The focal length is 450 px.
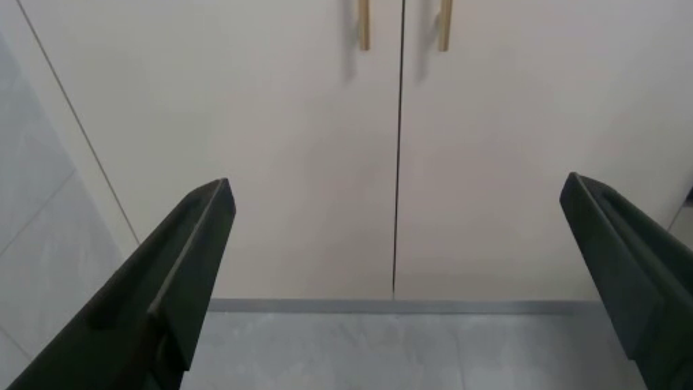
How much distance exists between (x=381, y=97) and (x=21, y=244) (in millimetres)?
428

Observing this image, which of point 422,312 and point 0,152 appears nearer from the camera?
point 0,152

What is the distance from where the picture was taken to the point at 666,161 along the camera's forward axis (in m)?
0.53

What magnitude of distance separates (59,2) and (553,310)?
2.844ft

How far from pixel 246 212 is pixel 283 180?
0.08 meters

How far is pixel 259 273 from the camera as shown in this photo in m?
0.70

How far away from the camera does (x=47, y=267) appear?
532 mm

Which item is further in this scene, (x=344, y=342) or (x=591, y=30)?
(x=344, y=342)

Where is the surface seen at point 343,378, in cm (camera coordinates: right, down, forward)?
(-0.7, 31.2, 74.3)

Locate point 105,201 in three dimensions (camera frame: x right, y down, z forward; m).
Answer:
(-0.324, 0.009, 0.609)

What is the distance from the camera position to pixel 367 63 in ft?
1.54

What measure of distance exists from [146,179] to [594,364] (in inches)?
30.50

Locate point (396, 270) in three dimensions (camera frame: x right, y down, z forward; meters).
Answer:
(0.078, 0.119, 0.693)

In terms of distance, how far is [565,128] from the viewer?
1.671 feet

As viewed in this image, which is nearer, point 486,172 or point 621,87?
point 621,87

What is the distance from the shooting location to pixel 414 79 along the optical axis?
1.572 feet

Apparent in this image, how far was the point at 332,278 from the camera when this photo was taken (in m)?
0.71

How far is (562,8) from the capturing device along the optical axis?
1.384ft

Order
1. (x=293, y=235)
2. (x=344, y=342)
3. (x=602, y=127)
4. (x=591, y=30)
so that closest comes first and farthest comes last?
1. (x=591, y=30)
2. (x=602, y=127)
3. (x=293, y=235)
4. (x=344, y=342)

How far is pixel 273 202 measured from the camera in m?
0.60

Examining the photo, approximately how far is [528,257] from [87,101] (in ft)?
2.02

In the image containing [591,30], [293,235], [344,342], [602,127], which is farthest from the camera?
[344,342]

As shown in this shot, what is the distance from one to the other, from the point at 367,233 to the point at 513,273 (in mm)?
247
